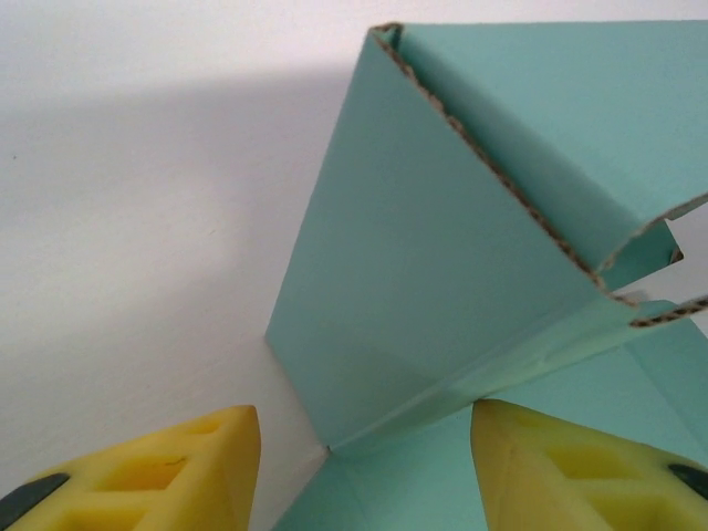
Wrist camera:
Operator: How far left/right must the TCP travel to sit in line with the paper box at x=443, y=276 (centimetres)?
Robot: right: 1.1 cm
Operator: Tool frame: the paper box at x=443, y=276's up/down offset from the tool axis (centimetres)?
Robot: up: 4.5 cm
